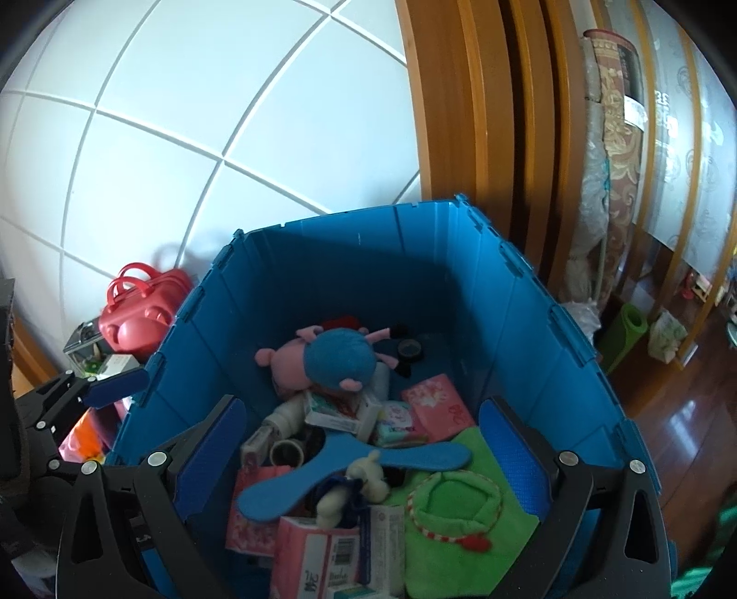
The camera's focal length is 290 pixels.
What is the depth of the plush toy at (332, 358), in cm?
43.3
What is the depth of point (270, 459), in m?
0.326
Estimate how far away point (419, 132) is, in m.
0.501
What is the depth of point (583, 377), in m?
0.162
